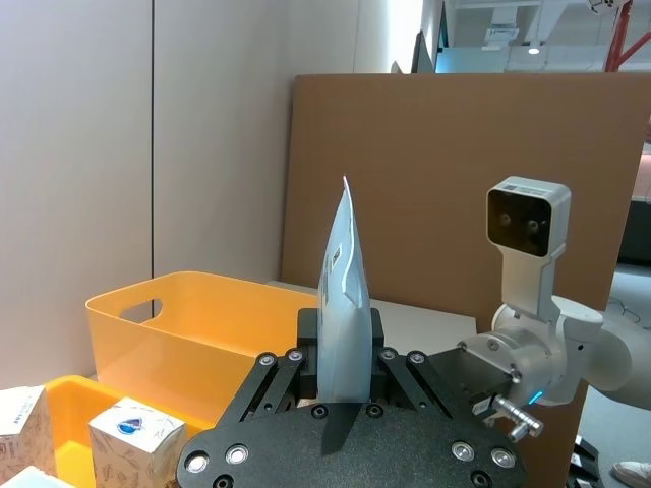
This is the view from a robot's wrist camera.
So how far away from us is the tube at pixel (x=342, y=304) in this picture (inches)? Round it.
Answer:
It's roughly 6 inches from the lens.
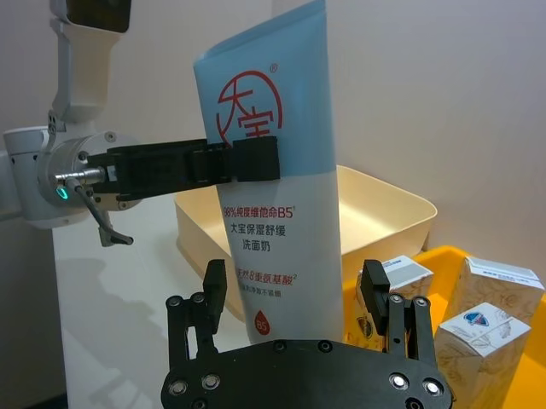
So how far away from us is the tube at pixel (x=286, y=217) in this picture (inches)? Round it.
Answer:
It's roughly 5 inches from the lens.
